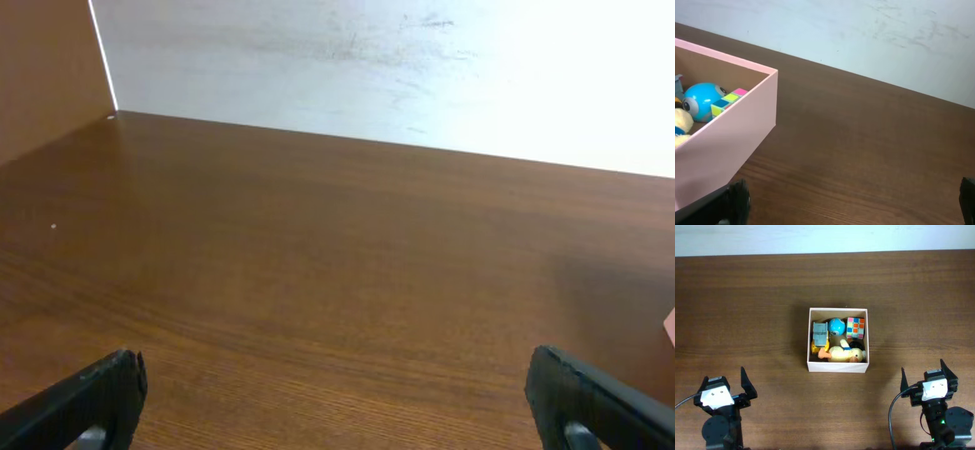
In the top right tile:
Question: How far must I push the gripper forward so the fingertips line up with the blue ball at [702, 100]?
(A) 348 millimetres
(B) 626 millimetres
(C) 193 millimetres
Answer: (C)

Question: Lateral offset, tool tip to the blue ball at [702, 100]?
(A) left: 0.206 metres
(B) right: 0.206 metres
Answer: (A)

